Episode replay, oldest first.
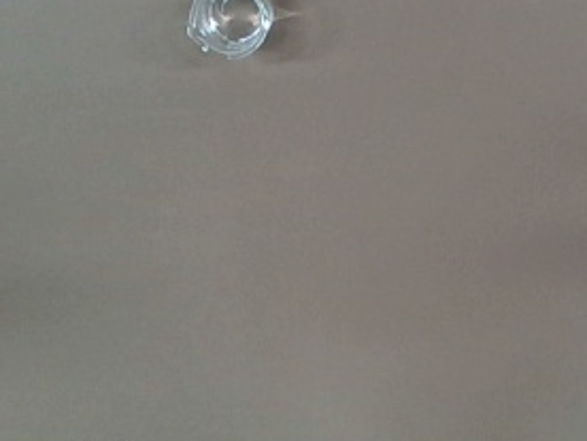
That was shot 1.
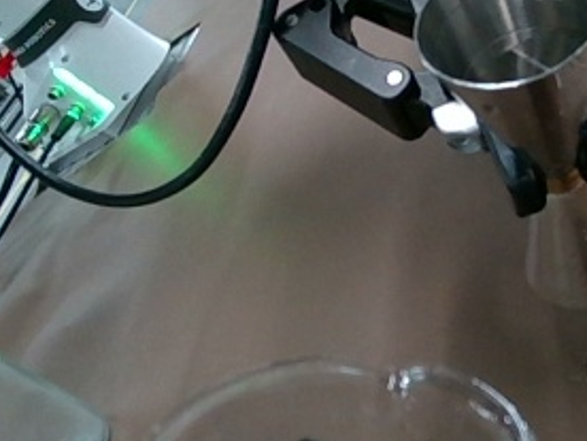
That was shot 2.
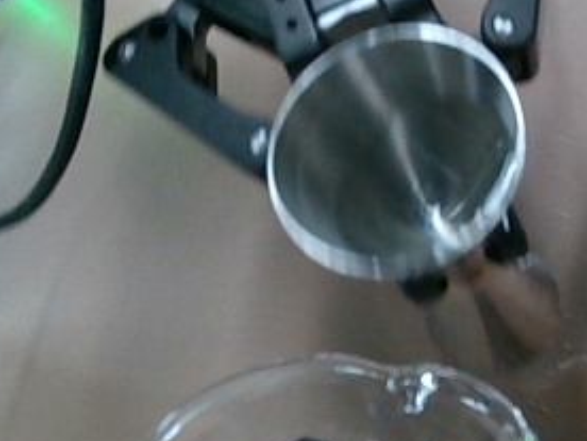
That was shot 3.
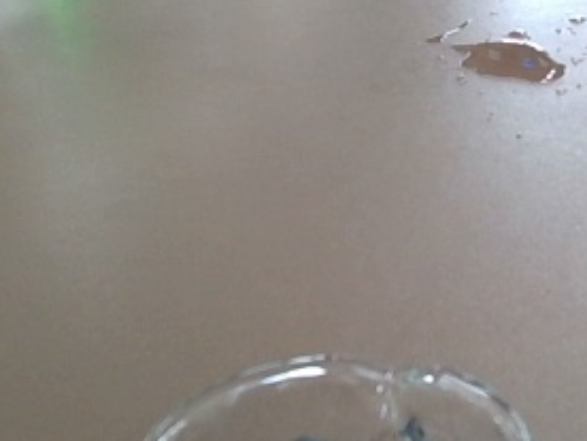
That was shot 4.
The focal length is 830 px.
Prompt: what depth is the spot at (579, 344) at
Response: about 20.7 centimetres

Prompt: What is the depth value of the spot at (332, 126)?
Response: about 35.5 centimetres

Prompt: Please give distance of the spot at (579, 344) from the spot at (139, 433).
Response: about 11.1 centimetres

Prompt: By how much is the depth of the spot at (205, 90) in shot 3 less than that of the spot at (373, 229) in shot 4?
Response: 6.4 centimetres

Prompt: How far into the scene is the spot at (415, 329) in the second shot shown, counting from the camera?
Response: about 37.7 centimetres

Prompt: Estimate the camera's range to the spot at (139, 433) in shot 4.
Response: about 20.6 centimetres

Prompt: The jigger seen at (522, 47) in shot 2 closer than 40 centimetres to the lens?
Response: yes

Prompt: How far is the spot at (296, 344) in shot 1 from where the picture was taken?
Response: about 66.8 centimetres

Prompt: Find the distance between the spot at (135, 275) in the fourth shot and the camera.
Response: about 27.0 centimetres

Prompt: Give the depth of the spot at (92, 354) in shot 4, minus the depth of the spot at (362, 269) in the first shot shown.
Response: -40.3 centimetres

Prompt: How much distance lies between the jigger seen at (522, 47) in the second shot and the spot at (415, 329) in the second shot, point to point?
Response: about 18.5 centimetres

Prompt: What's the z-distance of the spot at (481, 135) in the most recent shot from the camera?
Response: about 32.9 centimetres

